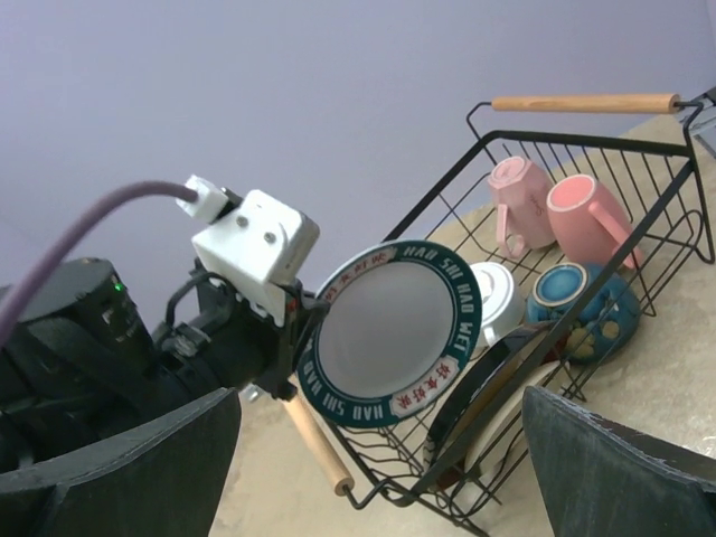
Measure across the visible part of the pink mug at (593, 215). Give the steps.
Physical size ~ 7.5 cm
Opposite edges: (557, 239), (616, 200)
Size in pixels = sqrt((616 - 557)**2 + (239 - 200)**2) = 71 px
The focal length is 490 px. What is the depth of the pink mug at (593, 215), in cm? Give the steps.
Distance from the camera = focal length * physical size / size in pixels = 490 * 7.5 / 71 = 51.8 cm
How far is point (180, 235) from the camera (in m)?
0.953
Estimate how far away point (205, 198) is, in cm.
26.0
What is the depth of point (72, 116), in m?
0.792
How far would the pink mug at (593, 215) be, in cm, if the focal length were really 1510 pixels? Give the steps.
Distance from the camera = focal length * physical size / size in pixels = 1510 * 7.5 / 71 = 159.5 cm
